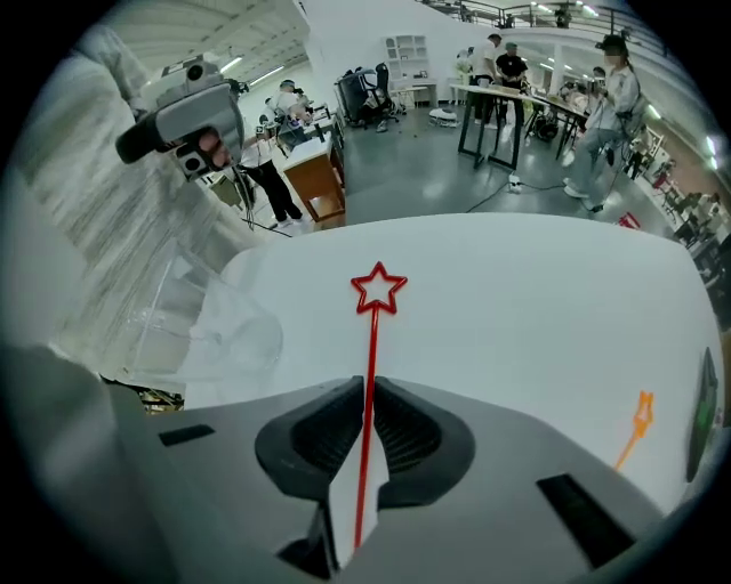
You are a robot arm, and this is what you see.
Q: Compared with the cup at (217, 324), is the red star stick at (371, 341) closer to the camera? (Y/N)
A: Y.
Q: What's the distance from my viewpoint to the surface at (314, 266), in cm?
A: Approximately 16.8 cm.
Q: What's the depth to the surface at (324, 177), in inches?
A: Approximately 51.6 in.
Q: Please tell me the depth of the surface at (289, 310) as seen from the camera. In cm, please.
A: Approximately 15.3 cm.
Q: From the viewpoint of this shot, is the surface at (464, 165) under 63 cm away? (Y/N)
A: N.
